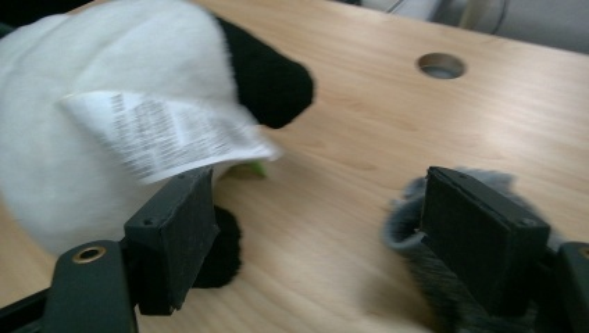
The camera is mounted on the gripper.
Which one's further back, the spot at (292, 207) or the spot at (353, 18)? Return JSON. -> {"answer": "spot at (353, 18)"}
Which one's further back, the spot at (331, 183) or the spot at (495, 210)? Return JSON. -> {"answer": "spot at (331, 183)"}
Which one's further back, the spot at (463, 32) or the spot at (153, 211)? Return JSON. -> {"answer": "spot at (463, 32)"}
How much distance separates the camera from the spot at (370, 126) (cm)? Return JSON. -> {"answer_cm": 26.9}
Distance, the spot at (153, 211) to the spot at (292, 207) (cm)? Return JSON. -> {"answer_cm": 15.8}
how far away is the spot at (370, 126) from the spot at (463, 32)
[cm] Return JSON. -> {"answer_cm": 20.1}
